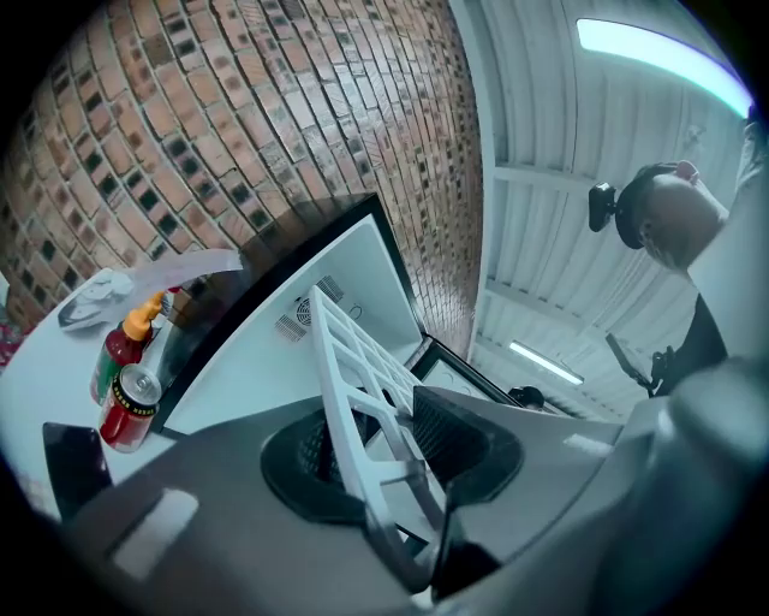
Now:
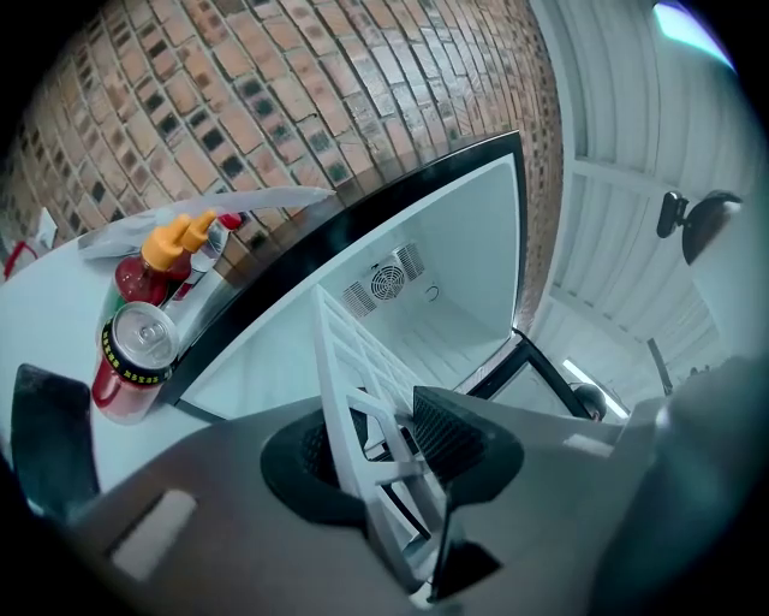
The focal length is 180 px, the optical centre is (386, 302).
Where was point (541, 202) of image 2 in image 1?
[461, 211]
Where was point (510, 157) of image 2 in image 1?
[368, 217]
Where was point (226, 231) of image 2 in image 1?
[172, 293]
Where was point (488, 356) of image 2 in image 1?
[408, 358]
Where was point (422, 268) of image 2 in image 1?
[341, 294]
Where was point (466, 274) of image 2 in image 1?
[374, 296]
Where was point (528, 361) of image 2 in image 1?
[439, 359]
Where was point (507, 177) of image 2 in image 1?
[371, 231]
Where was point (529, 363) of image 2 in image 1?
[440, 361]
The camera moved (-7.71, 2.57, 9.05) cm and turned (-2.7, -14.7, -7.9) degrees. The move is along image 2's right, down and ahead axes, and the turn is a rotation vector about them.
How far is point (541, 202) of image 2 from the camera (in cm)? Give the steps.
Match in image 1: (461, 211)
Lens distortion: too large to triangulate
Depth by eye ≈ 77.0 cm
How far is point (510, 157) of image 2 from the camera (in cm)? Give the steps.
Match in image 1: (368, 217)
Lens distortion: too large to triangulate
Depth by eye ≈ 13.7 cm
